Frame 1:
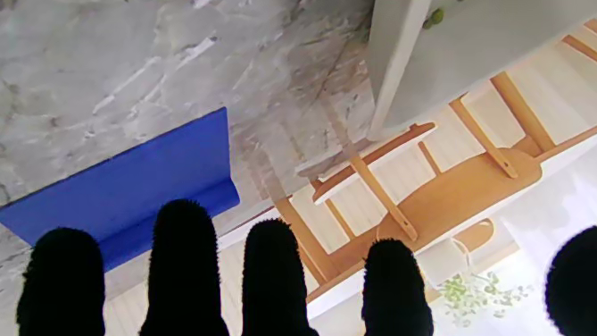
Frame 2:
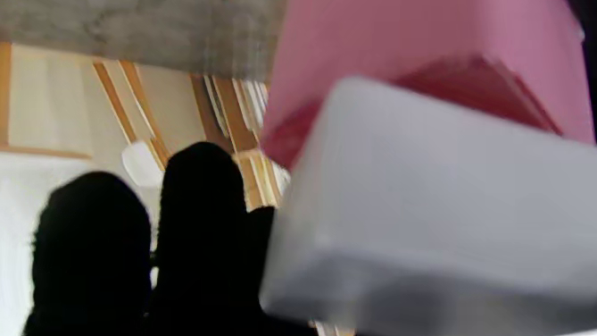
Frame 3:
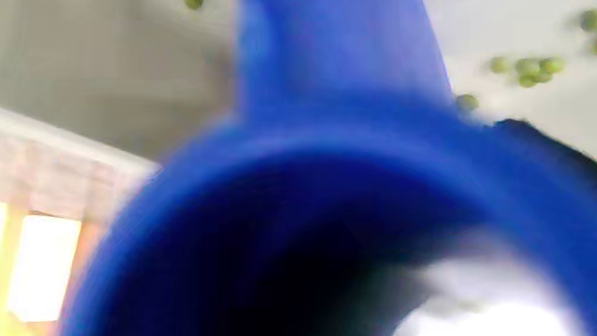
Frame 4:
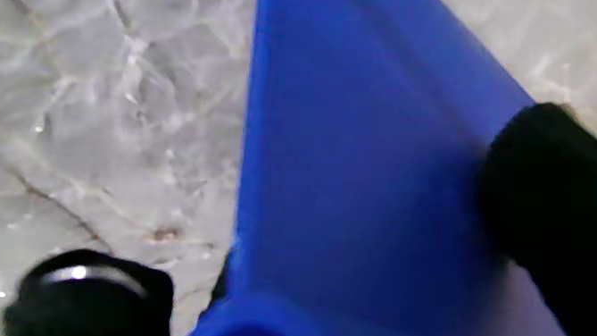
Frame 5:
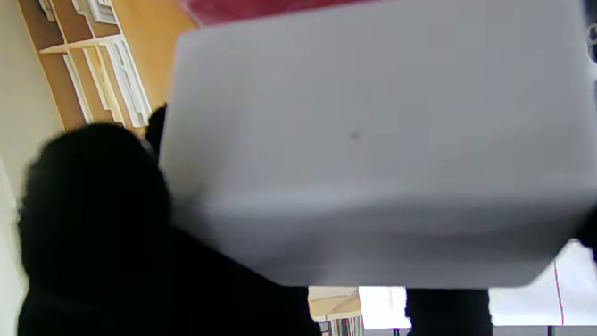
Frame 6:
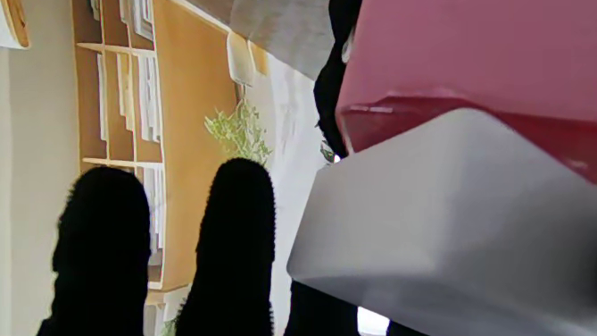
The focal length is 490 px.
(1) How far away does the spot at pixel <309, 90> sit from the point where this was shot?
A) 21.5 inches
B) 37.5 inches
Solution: B
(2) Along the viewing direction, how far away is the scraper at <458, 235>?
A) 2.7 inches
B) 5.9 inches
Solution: A
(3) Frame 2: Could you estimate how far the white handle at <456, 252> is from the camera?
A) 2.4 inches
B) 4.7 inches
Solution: A
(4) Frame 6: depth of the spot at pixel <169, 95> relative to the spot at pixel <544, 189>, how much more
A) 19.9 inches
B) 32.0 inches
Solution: A
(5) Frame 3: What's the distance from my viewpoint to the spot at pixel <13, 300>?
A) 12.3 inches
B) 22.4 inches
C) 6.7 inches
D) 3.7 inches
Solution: A
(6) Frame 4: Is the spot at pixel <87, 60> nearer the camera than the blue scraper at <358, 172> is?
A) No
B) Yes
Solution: A
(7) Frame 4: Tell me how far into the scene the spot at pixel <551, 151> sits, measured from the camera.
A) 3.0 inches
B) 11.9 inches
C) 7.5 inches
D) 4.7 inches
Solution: A
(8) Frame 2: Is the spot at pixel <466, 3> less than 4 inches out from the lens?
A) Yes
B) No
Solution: A
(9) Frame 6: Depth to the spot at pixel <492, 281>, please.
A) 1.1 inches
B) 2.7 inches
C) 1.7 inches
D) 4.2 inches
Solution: B
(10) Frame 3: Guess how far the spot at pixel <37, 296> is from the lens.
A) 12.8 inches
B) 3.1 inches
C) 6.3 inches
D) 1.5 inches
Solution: A
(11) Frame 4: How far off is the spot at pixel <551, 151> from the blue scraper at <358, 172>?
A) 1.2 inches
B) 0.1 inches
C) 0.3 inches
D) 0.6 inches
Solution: A
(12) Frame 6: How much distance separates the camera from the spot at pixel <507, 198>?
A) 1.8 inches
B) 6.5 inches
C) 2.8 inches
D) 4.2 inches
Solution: C
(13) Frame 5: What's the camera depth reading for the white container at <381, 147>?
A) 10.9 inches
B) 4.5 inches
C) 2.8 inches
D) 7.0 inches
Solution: C
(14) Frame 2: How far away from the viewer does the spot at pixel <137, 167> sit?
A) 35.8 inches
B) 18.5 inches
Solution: B
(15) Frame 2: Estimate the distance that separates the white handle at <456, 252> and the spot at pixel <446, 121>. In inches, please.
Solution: 0.7 inches
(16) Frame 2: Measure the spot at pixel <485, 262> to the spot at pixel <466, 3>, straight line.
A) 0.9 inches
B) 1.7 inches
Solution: B
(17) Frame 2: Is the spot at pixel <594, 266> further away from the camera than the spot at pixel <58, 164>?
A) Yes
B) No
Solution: B
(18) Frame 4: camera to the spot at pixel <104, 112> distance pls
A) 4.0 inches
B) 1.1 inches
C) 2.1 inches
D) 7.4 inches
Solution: A
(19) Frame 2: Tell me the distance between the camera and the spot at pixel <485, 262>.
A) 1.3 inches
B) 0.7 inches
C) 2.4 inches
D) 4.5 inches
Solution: C
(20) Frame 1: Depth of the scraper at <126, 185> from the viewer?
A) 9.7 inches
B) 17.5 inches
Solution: A
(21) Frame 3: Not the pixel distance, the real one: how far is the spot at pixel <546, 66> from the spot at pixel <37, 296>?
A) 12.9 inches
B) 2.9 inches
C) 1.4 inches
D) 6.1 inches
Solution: A
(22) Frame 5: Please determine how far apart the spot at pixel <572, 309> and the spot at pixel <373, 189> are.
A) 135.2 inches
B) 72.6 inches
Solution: B
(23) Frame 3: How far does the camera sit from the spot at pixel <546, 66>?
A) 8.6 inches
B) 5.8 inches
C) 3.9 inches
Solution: B
